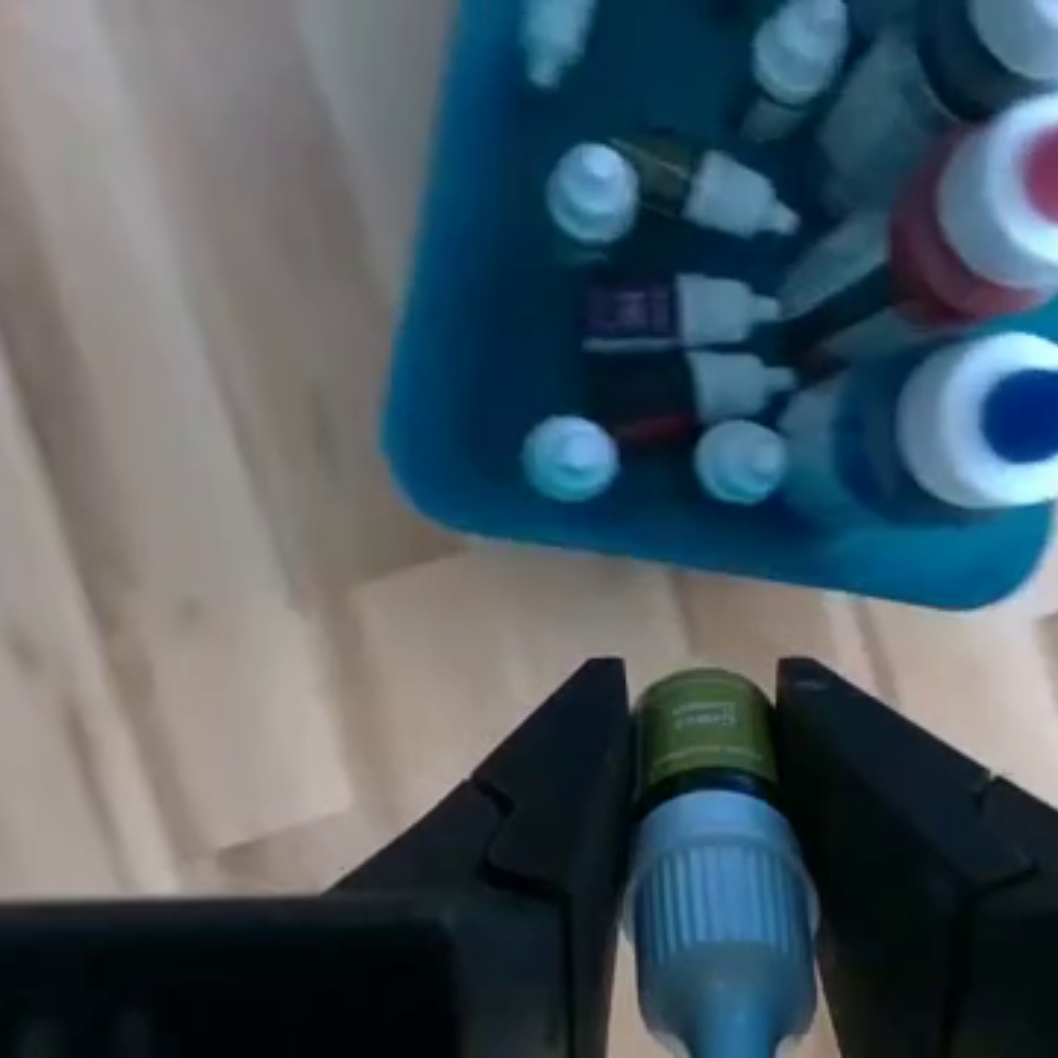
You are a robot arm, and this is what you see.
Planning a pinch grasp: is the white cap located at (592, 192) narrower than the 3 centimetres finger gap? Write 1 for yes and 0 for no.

1

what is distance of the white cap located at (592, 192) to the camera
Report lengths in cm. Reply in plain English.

Along the camera's viewing axis, the white cap located at (592, 192) is 19.5 centimetres out.

